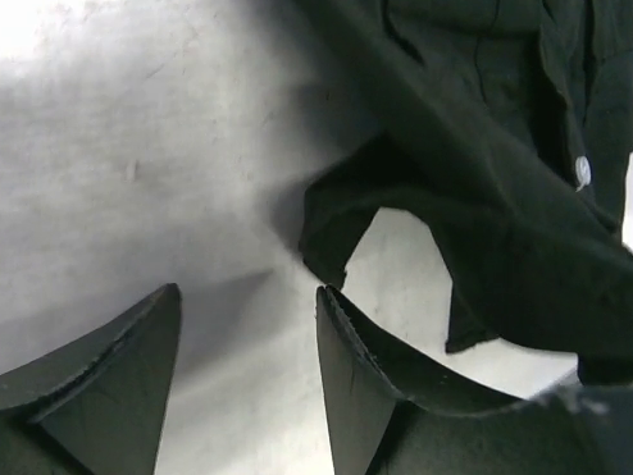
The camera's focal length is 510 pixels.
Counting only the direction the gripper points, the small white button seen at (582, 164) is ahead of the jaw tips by 86 mm.
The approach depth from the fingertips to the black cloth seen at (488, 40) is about 90 mm.
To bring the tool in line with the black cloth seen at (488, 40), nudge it right.
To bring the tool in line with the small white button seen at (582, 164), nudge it right.
